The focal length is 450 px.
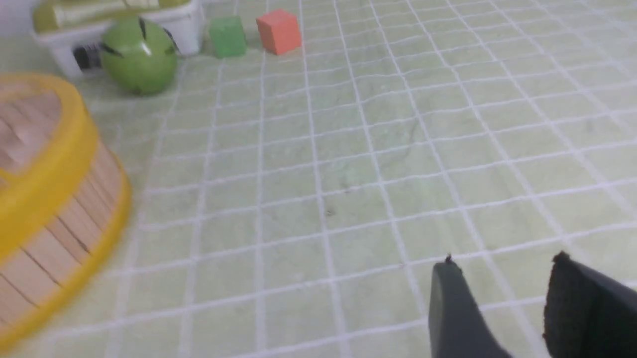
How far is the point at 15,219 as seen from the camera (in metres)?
0.28

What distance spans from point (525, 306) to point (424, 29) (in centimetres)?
39.4

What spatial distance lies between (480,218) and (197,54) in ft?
1.46

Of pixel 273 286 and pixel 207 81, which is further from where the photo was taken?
pixel 207 81

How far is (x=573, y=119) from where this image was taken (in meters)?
0.37

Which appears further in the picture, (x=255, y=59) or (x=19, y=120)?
(x=255, y=59)

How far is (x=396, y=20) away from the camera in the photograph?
1.919 ft

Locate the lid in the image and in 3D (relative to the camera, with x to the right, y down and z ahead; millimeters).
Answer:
[29, 129], at (-215, -42, 326)

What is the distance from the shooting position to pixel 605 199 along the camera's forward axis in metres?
0.30

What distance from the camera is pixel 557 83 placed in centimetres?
41.8

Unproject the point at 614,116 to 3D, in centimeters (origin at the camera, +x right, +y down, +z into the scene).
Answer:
(23.2, -5.8, 36.8)

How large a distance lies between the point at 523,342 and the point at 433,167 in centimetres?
15.5

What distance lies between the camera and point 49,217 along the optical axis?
30.2 cm

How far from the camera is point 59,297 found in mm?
318

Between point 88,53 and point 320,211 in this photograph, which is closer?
point 320,211

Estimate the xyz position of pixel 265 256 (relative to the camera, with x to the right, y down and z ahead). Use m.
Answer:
(-0.044, 0.049, 0.318)

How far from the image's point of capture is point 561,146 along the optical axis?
350 mm

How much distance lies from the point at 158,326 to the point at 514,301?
220 millimetres
